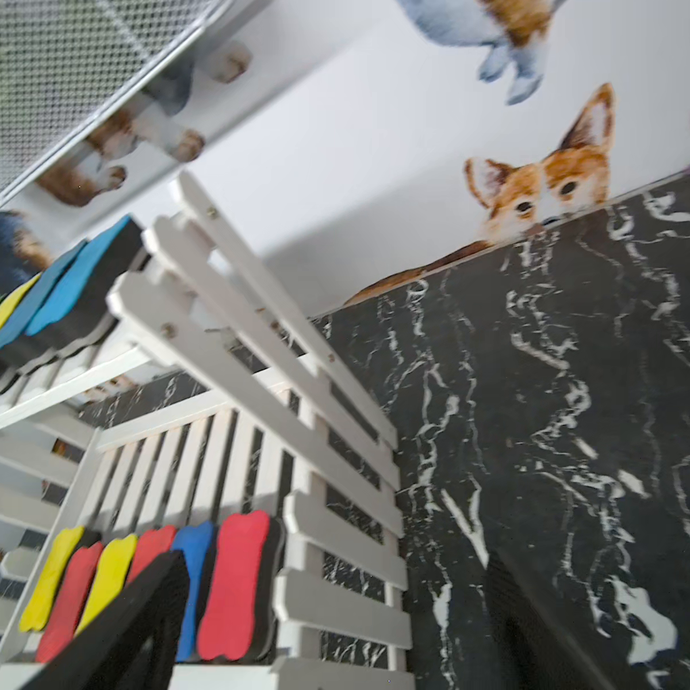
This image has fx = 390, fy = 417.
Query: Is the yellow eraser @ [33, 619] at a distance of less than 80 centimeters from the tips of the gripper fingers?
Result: Yes
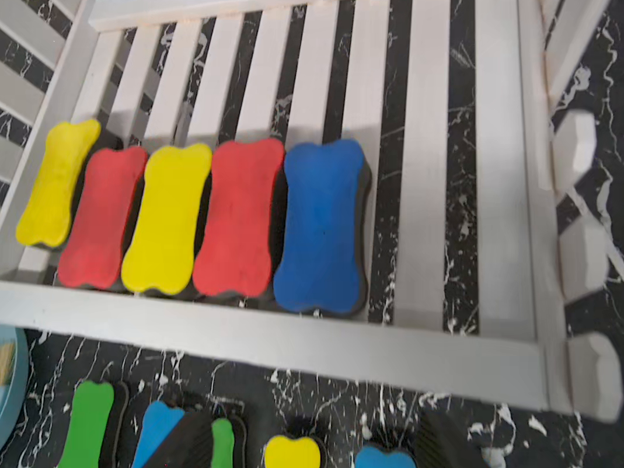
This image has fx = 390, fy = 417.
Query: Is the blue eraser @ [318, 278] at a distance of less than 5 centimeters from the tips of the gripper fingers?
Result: No
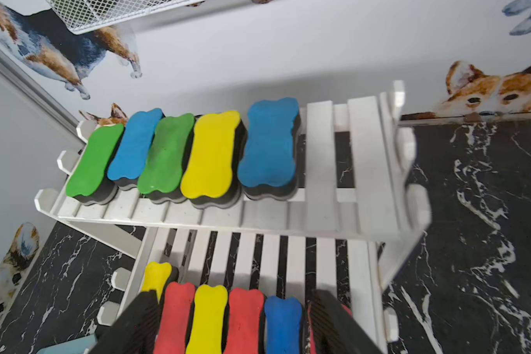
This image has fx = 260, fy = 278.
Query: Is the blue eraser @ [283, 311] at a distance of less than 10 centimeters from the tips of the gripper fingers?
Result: No
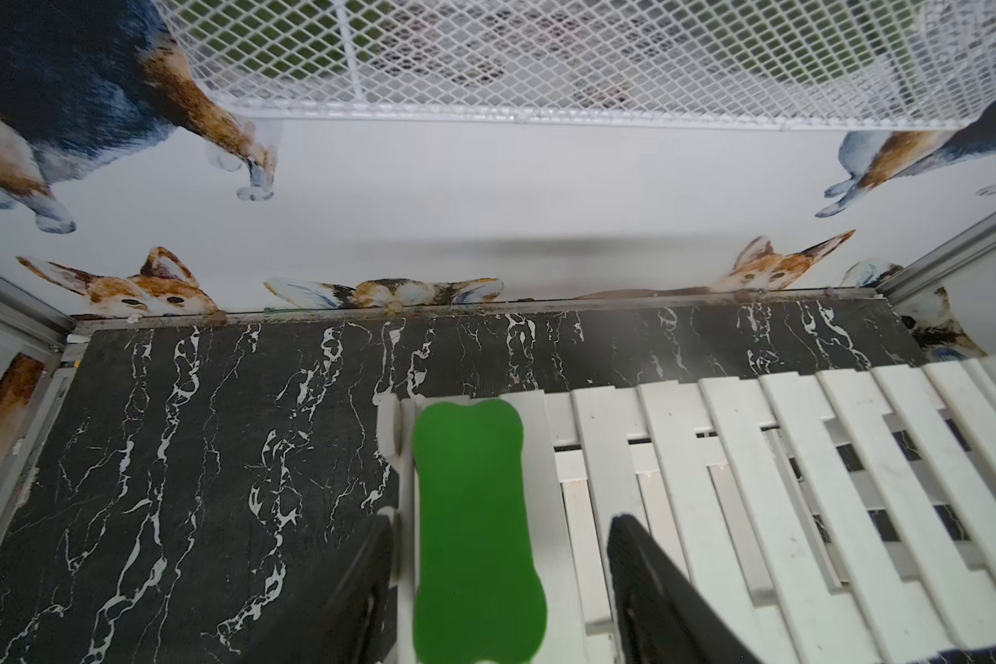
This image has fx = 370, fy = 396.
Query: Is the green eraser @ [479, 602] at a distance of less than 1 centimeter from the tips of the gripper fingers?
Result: No
